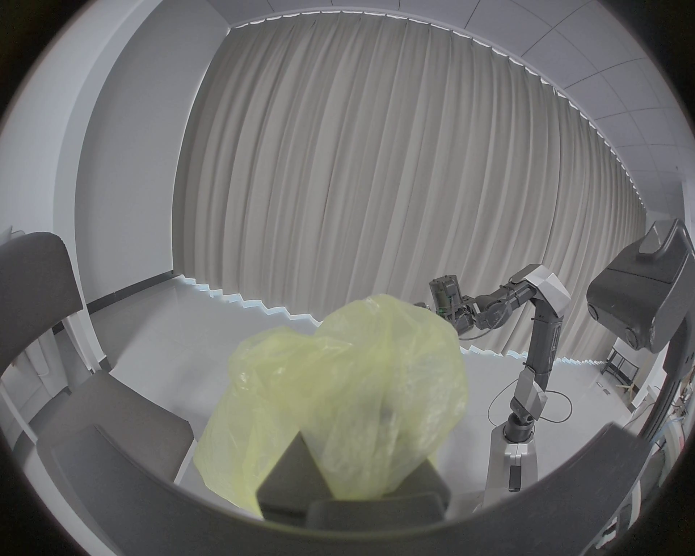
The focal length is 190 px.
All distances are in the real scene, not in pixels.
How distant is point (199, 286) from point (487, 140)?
109.28 inches

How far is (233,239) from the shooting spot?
139.9 centimetres

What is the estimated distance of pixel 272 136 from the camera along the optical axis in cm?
115.6

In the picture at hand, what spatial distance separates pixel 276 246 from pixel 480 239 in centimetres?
153.4

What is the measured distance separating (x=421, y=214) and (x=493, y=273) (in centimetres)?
74.0

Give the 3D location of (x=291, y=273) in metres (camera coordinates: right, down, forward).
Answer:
(-0.450, -0.046, 1.456)

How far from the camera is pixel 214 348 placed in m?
0.97

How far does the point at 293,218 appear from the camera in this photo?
1.35 meters

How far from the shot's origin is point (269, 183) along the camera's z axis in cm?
128.2

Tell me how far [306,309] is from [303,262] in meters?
0.41

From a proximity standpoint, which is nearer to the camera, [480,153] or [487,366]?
[480,153]

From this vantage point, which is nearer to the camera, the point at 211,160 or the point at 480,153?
the point at 480,153

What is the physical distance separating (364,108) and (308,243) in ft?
3.55

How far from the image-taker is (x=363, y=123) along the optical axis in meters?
1.08

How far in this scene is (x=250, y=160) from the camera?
4.027ft

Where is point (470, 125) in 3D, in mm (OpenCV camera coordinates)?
(903, -1131, 968)

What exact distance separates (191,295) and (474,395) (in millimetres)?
2430

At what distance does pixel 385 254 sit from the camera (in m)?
1.32

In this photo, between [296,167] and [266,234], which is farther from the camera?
[266,234]

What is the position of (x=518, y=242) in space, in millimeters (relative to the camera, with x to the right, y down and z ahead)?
(1325, -288, 1127)

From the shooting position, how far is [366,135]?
111.7 cm
